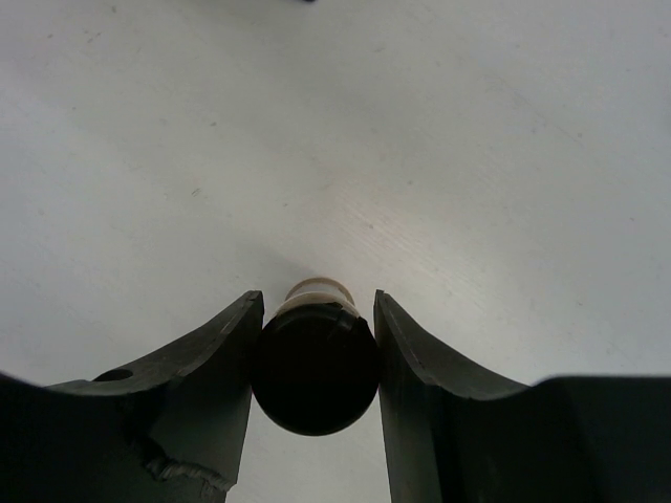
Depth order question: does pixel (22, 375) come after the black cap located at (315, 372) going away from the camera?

yes

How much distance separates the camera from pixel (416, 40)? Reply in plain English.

Roughly 27 centimeters from the viewpoint.

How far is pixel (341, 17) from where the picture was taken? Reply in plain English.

Around 26 centimeters.

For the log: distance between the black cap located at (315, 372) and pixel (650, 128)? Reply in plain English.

I get 30 centimeters.

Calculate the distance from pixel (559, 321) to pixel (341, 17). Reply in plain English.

It's about 25 centimeters.

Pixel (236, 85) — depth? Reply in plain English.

About 26 centimeters.

